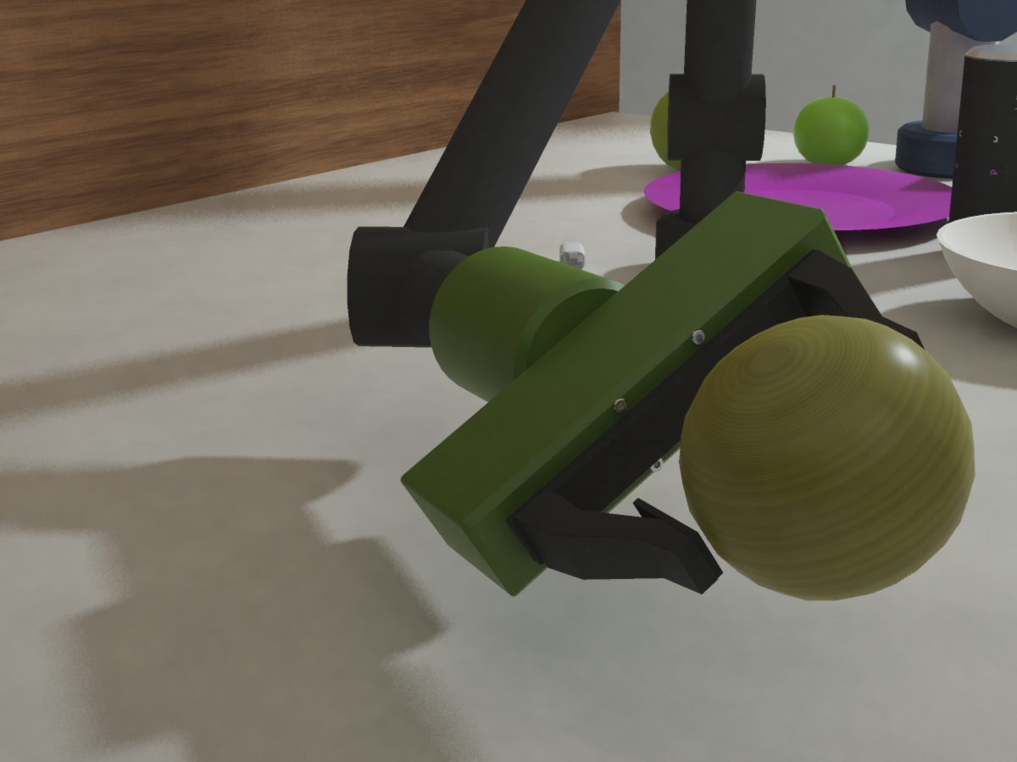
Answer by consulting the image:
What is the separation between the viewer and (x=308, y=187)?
115.9 cm

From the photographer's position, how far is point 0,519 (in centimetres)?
56.3

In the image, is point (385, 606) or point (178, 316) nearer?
point (385, 606)

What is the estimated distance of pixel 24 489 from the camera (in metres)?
0.591

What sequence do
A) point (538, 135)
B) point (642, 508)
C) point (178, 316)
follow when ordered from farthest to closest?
point (178, 316), point (538, 135), point (642, 508)

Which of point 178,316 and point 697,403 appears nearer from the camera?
point 697,403

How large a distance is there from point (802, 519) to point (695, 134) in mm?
536

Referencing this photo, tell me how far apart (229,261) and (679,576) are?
0.611 metres

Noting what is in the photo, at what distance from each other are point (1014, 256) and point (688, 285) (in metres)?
0.449

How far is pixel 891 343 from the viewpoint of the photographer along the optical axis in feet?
1.197

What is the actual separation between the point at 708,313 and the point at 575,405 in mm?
52

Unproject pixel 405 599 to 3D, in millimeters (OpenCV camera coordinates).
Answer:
(-36, 77, 498)

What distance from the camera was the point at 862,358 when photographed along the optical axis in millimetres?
357

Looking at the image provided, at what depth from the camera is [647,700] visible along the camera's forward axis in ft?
1.431

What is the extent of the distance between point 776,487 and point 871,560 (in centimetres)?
3.1

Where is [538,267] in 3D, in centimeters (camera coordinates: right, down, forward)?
(1.1, -4.1, 51.2)

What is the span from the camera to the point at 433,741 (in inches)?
16.40

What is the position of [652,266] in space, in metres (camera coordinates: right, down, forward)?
(0.050, -0.040, 0.491)

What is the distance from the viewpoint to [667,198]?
1049mm

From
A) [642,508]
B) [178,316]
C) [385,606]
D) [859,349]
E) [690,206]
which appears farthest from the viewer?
[690,206]

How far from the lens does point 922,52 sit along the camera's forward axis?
3.829 m

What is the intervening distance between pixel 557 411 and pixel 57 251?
0.617 metres
